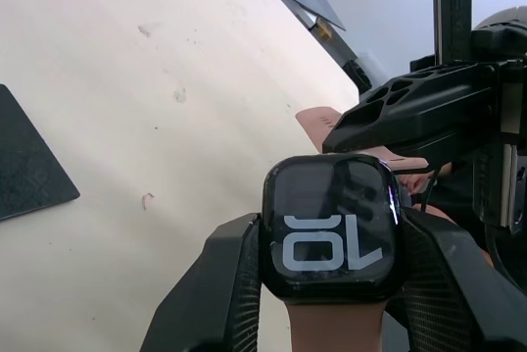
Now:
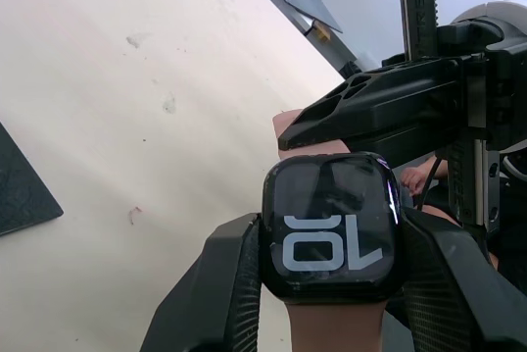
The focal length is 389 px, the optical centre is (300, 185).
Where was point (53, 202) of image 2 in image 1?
[70, 184]
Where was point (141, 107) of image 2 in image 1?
[152, 96]
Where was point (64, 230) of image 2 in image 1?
[79, 213]
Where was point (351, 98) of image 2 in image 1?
moved
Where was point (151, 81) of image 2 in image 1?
[162, 71]
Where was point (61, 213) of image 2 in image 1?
[77, 195]
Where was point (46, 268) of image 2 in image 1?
[63, 249]
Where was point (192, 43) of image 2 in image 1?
[201, 35]
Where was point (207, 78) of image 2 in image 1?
[215, 70]
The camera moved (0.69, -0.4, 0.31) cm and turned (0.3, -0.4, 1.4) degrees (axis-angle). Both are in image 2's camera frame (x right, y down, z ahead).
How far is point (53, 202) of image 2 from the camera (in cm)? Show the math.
Same point in image 1: (70, 184)
Lens distortion: small
Without the rotation = (70, 184) rotated by (-0.3, 0.4, -1.4) degrees = (74, 192)
Shift in x = 74 - 53 = 21 px
Pixels from centre = 74 - 300 = -226 px
Depth = (focal length * move right - pixels from centre * move ahead) / shift = (389 * 0.69 - (-226) * 0.31) / 21 = (268.41 - (-70.06)) / 21 = 338.47 / 21 = 16.1 cm
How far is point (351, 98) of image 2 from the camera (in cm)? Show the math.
Same point in image 1: it moved, so can't triangulate
Depth ~ 11.7 cm
